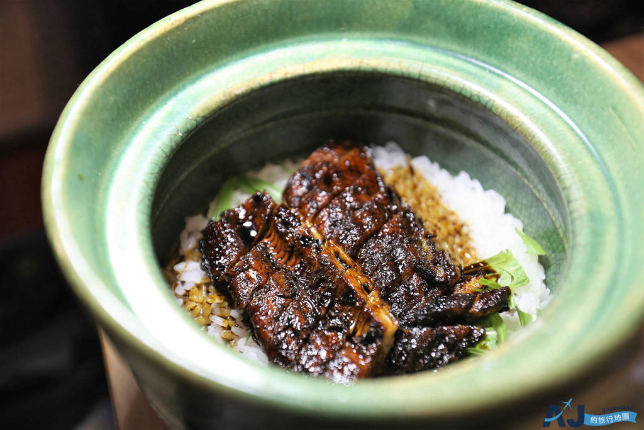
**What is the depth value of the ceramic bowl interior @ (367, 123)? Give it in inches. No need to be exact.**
12 in

